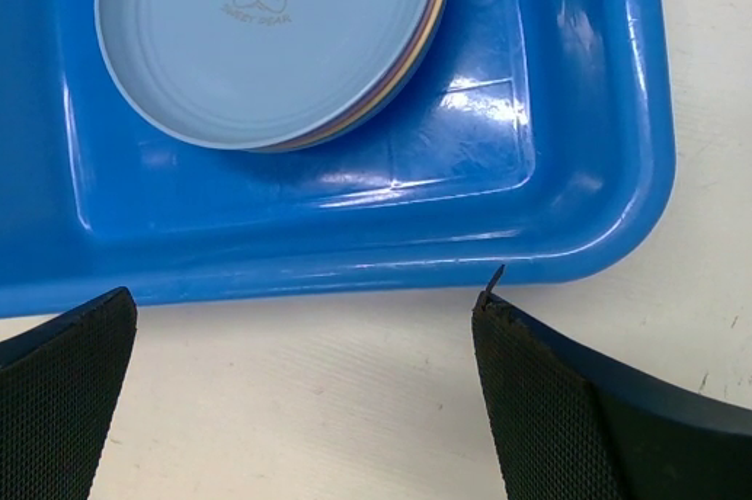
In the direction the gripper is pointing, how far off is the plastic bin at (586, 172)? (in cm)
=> 9.4
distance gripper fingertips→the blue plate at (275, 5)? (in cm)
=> 25.3
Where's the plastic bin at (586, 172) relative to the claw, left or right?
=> right
